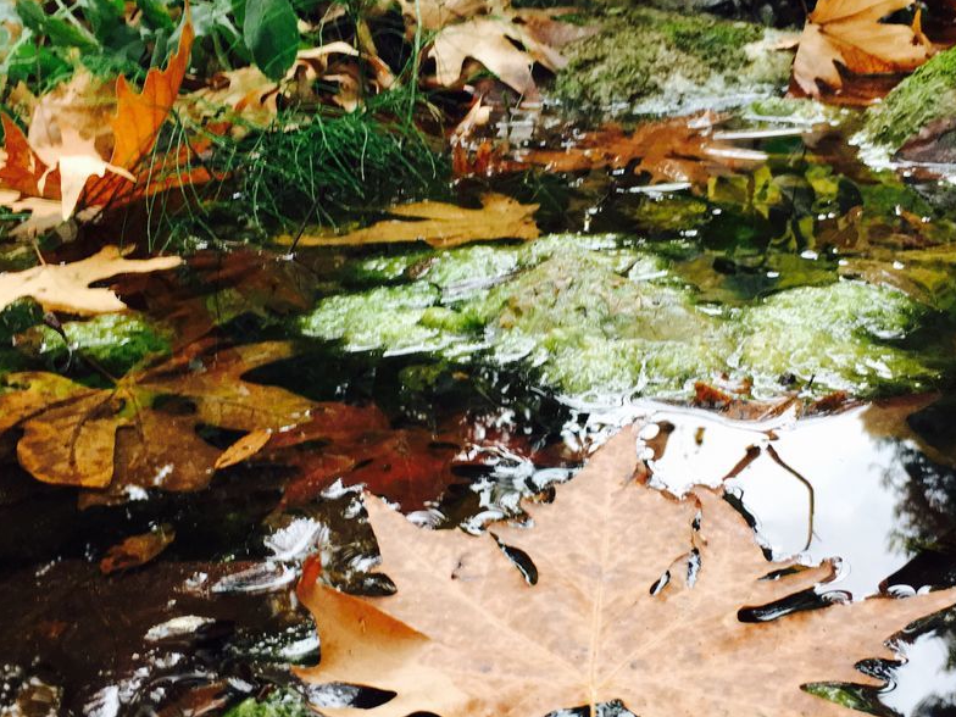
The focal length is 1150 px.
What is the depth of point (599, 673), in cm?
34.0
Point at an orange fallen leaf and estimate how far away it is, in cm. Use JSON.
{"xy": [89, 150], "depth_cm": 73.2}
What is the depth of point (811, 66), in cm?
100.5
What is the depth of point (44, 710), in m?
0.359
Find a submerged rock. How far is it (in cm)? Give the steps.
Pixel: (623, 324)
Opposite edges: (323, 301), (918, 367)
Apparent size = sqrt((918 - 323)^2 + (367 - 301)^2) = 599 px
Real size: about 29.1 cm
Distance = focal length * real size / apparent size = 1150 * 29.1 / 599 = 55.9 cm
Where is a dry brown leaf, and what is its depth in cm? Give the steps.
Pixel: (599, 620)
Opposite edges: (300, 596), (946, 605)
Apparent size = sqrt((946 - 300)^2 + (605 - 596)^2) = 646 px
Real size: about 19.6 cm
Distance = focal length * real size / apparent size = 1150 * 19.6 / 646 = 34.9 cm
